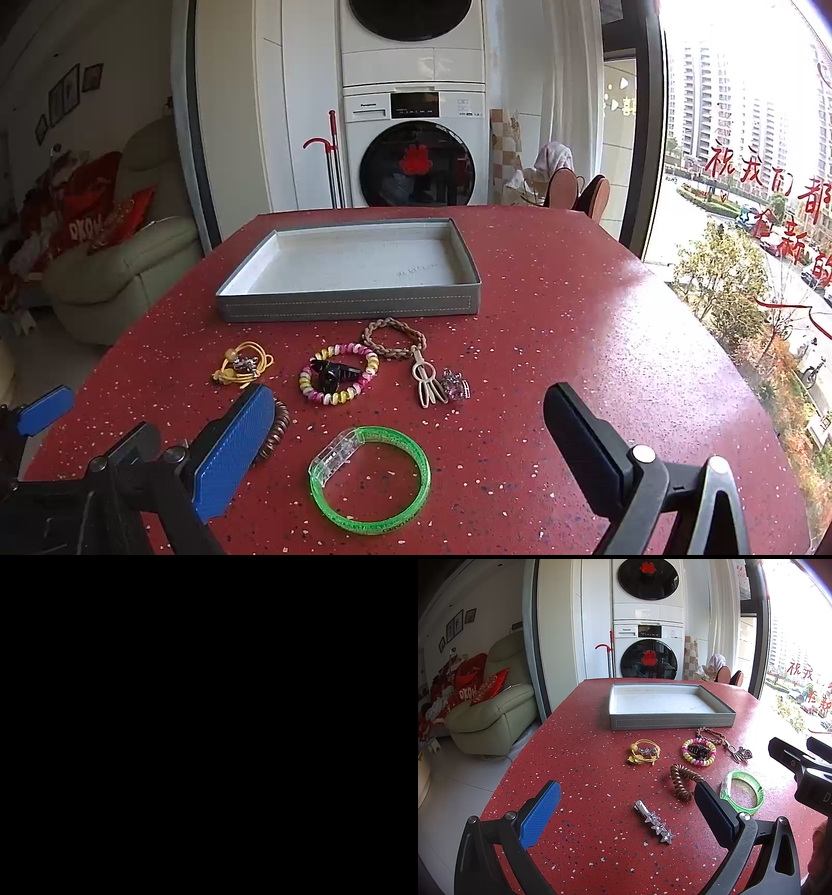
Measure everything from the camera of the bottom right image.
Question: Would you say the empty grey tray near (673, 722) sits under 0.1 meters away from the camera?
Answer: No.

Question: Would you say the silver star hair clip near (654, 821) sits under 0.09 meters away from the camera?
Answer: No.

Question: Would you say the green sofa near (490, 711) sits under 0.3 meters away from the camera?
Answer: No.

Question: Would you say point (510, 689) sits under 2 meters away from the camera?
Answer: Yes.

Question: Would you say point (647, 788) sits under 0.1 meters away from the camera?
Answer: No.

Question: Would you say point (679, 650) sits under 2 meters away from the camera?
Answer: Yes.

